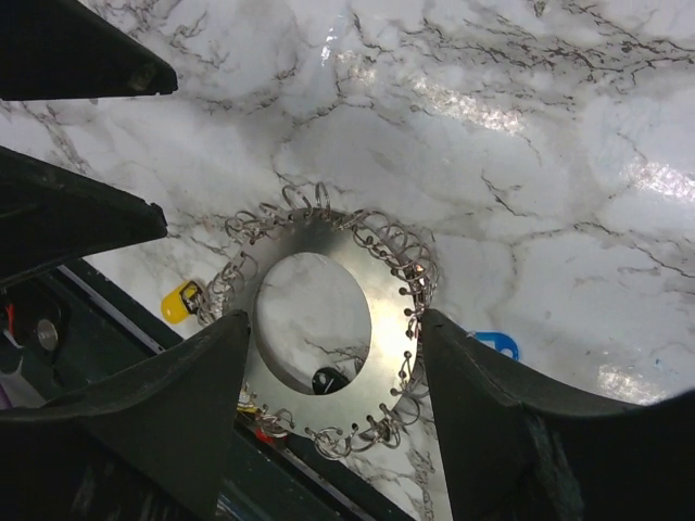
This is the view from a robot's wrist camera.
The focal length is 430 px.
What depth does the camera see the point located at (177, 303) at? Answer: Roughly 0.317 meters from the viewpoint.
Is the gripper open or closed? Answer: The gripper is open.
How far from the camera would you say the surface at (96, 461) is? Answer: The camera is 0.061 meters from the surface at (96, 461).
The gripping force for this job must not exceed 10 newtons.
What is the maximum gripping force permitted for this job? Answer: The maximum permitted gripping force is 10 newtons.
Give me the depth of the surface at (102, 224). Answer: I'd say 0.134 meters.
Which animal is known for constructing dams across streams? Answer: The beaver is known for constructing dams across streams.
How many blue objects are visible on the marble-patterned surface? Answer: There is one blue object visible on the surface.
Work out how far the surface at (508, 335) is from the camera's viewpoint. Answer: Looks like 0.219 meters.
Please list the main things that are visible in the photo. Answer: The photo shows a flat metal ring edged with wire loops, some coloured plastic-headed items, a marble-patterned surface, a dark green object and black gripper parts.
